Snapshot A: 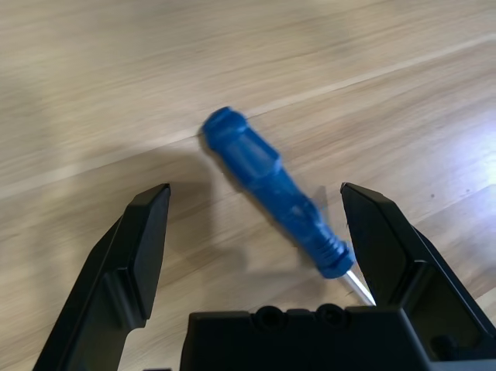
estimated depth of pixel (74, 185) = 0.13 m
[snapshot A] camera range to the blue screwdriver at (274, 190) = 0.13 m
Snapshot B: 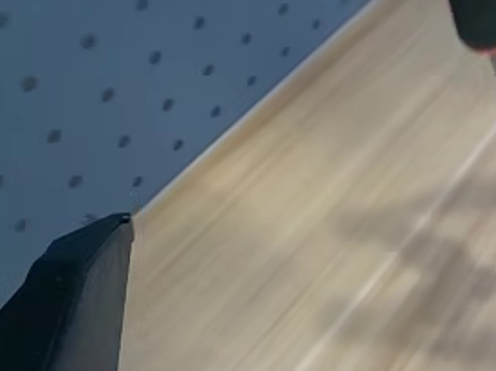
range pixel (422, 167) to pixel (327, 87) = 0.07 m
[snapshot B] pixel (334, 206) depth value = 0.30 m
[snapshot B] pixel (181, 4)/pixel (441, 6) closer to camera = Pixel (181, 4)
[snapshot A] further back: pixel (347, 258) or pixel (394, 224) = Pixel (347, 258)
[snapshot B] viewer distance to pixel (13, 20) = 0.21 m
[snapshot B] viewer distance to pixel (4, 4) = 0.20 m
